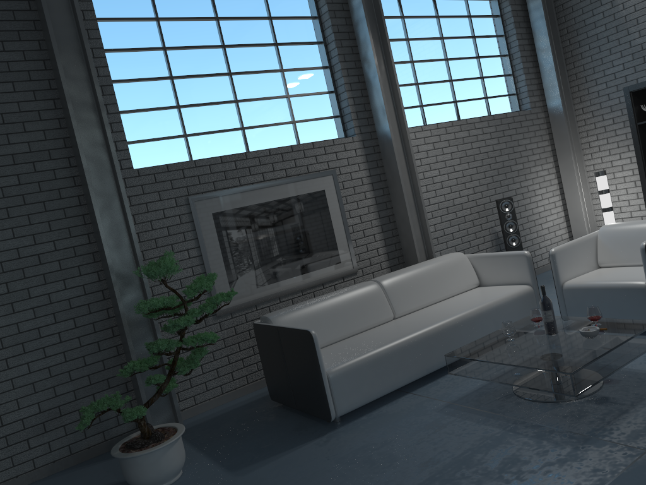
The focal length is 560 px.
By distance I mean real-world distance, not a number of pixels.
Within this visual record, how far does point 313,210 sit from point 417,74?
226cm

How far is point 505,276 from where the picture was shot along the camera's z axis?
193 inches

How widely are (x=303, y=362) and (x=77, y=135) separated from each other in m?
2.20

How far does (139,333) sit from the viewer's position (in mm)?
4084

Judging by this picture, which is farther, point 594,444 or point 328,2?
point 328,2

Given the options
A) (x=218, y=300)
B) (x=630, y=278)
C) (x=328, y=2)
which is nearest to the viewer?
(x=218, y=300)

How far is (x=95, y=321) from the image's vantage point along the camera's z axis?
4.13 m

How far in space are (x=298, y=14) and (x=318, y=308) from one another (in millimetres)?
3004

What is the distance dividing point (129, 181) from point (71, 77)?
835mm

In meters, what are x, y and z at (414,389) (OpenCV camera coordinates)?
(0.65, 1.04, 3.96)

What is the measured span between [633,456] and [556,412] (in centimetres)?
60

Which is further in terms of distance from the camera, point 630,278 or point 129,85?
point 129,85

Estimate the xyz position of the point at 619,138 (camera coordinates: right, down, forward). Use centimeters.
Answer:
(355, -124, 669)

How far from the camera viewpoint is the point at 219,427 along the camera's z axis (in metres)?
4.09

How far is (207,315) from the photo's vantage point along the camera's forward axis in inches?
127

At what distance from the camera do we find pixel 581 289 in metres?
4.34

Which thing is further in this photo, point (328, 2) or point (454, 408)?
point (328, 2)

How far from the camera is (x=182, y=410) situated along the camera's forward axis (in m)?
4.43

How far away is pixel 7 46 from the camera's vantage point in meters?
3.94

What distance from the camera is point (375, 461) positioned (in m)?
3.02

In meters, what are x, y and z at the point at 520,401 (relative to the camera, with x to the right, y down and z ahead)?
(1.18, 0.95, 3.35)

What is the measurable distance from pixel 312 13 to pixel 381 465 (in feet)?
14.3

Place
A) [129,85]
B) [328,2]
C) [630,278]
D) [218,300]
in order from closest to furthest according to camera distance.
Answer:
[218,300] → [630,278] → [129,85] → [328,2]
